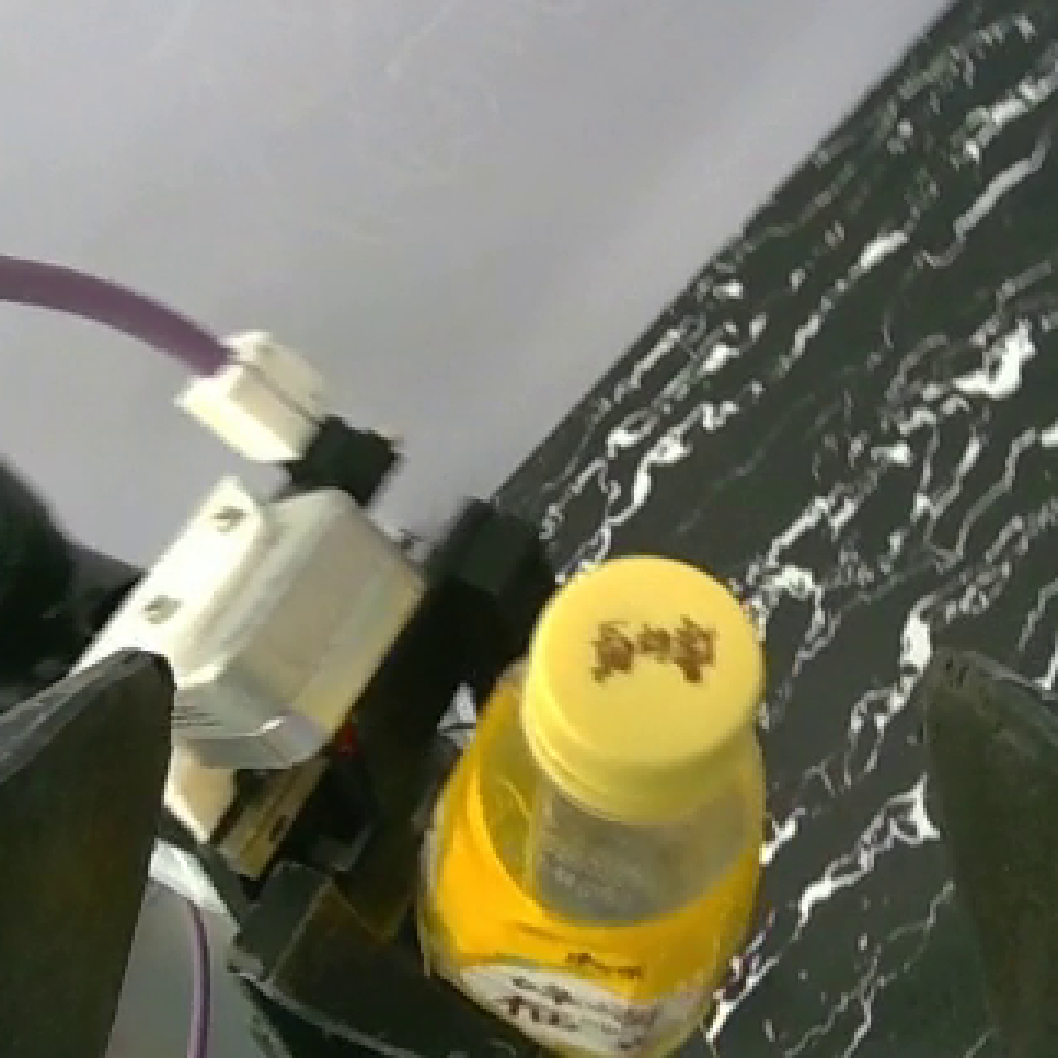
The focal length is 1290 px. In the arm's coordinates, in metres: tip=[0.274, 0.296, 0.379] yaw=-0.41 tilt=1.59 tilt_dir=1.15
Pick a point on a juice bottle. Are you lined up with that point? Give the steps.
Juice bottle: at (602, 803)
Where the gripper would land, going straight down: (664, 758)
Error right in the picture ~ -0.015 m
Error up in the picture ~ 0.002 m
Picture right, in the arm's axes = (cos(yaw), sin(yaw)) = (cos(-0.41), sin(-0.41)) = (0.917, -0.399)
Picture up, in the arm's axes = (-sin(yaw), cos(yaw)) = (0.399, 0.917)
Move = error right * picture right + error up * picture up = -0.015 * (0.917, -0.399) + 0.002 * (0.399, 0.917) = (-0.013, 0.008) m
New position = tip + move = (0.274, 0.296) + (-0.013, 0.008) = (0.261, 0.304) m
Length of the move = sqrt((-0.013)**2 + 0.008**2) = 0.015 m
Lined up (within 0.02 m)? 0.015 < 0.02, so yes
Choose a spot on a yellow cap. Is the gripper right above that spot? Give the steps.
Yellow cap: at (645, 668)
Where the gripper would land, going straight down: (664, 758)
Error right in the picture ~ 0.000 m
Error up in the picture ~ 0.012 m
Picture right, in the arm's axes = (cos(yaw), sin(yaw)) = (cos(-0.41), sin(-0.41)) = (0.917, -0.399)
Picture up, in the arm's axes = (-sin(yaw), cos(yaw)) = (0.399, 0.917)
Move = error right * picture right + error up * picture up = 0.000 * (0.917, -0.399) + 0.012 * (0.399, 0.917) = (0.005, 0.011) m
New position = tip + move = (0.274, 0.296) + (0.005, 0.011) = (0.279, 0.307) m
Length of the move = sqrt(0.005**2 + 0.011**2) = 0.012 m
Lined up (within 0.02 m)? 0.012 < 0.02, so yes
